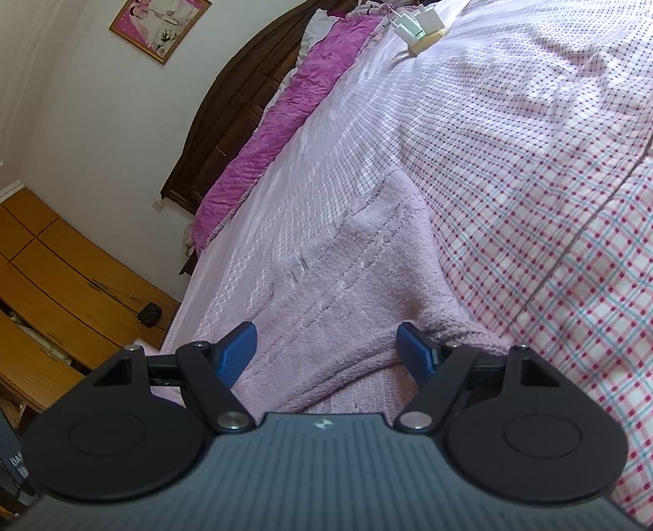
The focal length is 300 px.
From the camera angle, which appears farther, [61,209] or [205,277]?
[61,209]

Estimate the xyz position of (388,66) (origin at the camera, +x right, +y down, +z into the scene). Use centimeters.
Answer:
(16.1, -51.3, 67.6)

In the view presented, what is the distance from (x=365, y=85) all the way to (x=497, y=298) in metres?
0.809

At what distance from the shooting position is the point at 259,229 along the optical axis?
0.690m

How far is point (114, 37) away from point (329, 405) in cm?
275.1

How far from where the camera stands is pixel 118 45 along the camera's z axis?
1505 mm

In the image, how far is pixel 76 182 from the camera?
2.045 meters

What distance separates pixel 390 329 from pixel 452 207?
3.58 inches

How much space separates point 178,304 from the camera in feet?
8.985

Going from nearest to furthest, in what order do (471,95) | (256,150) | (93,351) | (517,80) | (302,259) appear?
1. (517,80)
2. (471,95)
3. (302,259)
4. (256,150)
5. (93,351)

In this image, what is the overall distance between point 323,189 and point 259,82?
5.858 feet

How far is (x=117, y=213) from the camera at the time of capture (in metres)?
2.260

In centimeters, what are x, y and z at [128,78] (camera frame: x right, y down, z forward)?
(-149.8, -140.5, 167.6)

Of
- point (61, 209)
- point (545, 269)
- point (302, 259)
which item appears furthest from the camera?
point (61, 209)

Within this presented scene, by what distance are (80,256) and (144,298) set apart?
0.760m

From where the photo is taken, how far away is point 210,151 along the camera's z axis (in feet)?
6.554

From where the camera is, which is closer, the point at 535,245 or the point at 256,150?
the point at 535,245

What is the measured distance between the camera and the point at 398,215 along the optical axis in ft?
0.767

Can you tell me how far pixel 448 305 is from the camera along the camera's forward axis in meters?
0.145

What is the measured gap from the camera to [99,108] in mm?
1751

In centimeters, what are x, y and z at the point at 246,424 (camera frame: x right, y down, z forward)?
(-1.6, 3.3, 5.7)

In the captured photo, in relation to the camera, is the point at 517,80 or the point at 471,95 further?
the point at 471,95

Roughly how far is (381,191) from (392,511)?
26.8cm
